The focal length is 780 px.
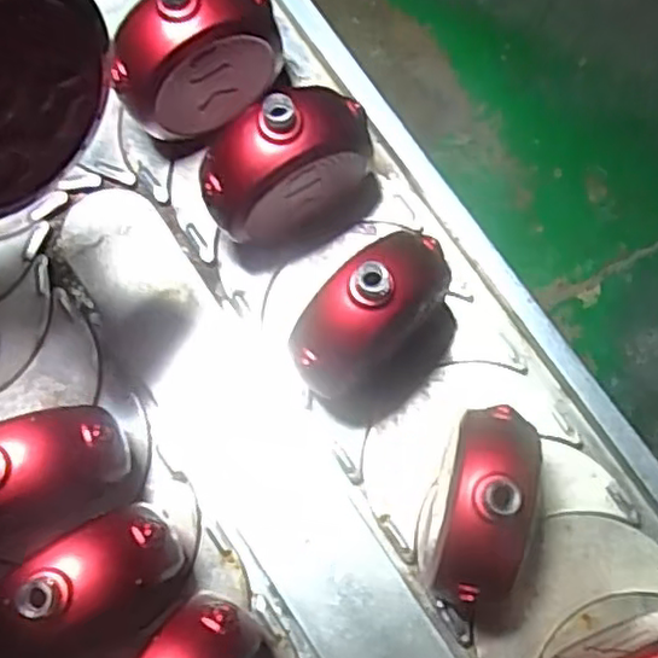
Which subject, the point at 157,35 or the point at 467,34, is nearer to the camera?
the point at 157,35

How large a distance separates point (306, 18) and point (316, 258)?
8.77 inches

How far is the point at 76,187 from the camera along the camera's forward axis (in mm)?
695

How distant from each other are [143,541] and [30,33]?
317 mm

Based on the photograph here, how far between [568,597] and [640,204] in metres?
0.995

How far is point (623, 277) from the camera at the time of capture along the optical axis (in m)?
1.368

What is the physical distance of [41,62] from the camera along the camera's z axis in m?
0.370

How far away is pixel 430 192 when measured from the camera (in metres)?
0.687

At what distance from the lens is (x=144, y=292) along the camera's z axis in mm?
661

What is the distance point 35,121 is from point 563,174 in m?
1.175

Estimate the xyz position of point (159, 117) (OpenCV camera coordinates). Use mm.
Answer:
(-131, -164, 622)

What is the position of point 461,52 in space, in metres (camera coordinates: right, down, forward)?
(0.236, -0.489, 1.391)

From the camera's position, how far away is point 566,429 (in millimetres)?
633

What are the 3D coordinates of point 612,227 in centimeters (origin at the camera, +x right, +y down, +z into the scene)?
(50.1, -17.9, 136.1)

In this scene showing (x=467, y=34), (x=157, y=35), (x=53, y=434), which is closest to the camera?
(x=53, y=434)

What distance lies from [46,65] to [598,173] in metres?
1.232

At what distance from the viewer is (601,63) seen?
1411 millimetres

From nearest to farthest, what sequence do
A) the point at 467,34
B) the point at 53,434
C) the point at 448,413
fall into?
1. the point at 53,434
2. the point at 448,413
3. the point at 467,34

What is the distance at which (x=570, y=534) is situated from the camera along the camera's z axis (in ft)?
2.041

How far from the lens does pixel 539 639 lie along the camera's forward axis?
594 mm

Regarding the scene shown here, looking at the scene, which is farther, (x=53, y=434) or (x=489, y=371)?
(x=489, y=371)

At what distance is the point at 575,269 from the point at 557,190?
5.80 inches

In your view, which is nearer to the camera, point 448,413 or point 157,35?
point 157,35
